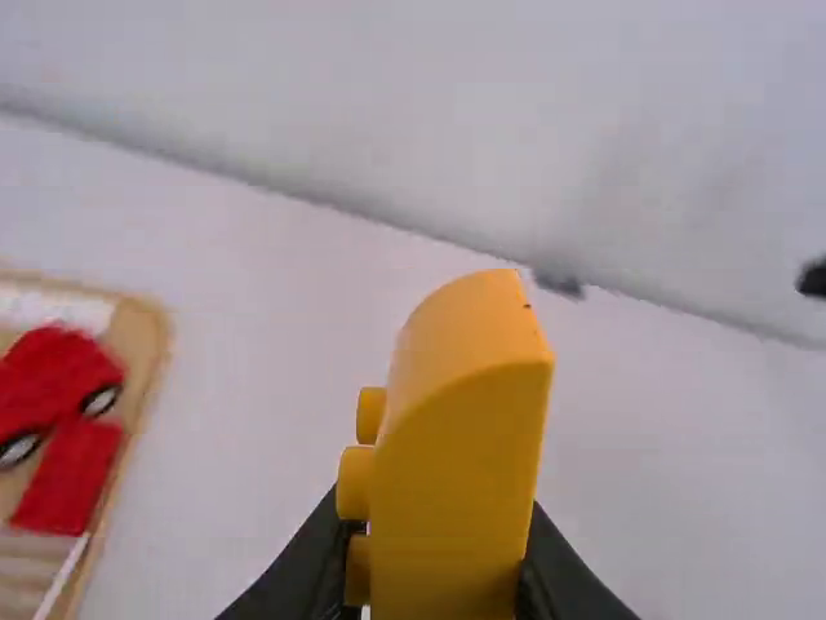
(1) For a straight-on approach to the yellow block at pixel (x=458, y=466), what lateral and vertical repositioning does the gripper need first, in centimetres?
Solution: 0.4 centimetres to the right, 2.5 centimetres up
